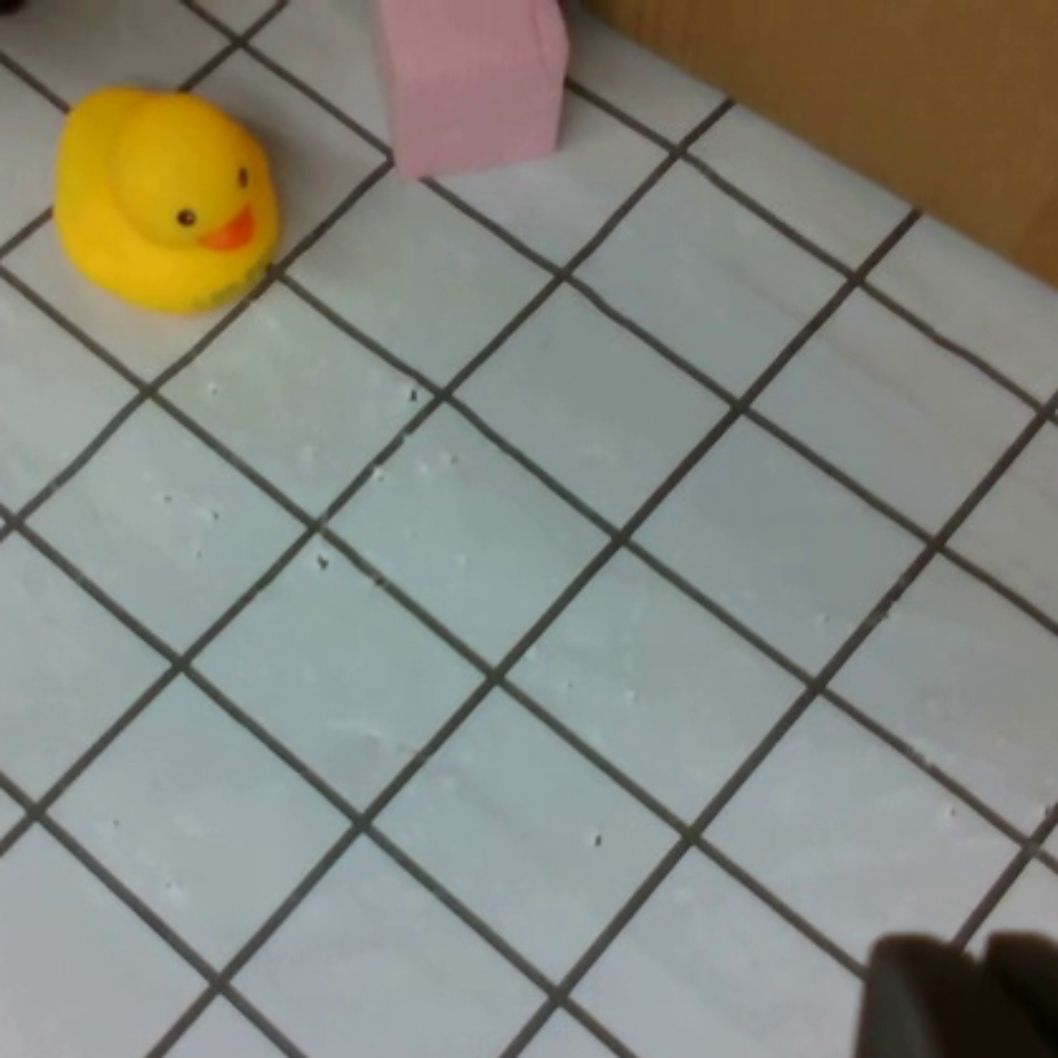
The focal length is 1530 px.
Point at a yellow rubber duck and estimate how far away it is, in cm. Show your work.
Location: (167, 220)
Edge pixels: (57, 193), (276, 209)
Size in pixels = sqrt((276 - 57)^2 + (209 - 193)^2) = 220 px
Actual size: about 4.6 cm
Depth = focal length * actual size / size in pixels = 1530 * 4.6 / 220 = 32.0 cm
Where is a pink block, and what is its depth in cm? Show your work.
Location: (475, 69)
Edge pixels: (387, 88), (561, 88)
Size in pixels = 561 - 387 = 174 px
Actual size: about 3.6 cm
Depth = focal length * actual size / size in pixels = 1530 * 3.6 / 174 = 31.7 cm
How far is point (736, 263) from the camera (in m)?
0.332
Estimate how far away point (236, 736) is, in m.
0.297
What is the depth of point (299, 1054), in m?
0.277
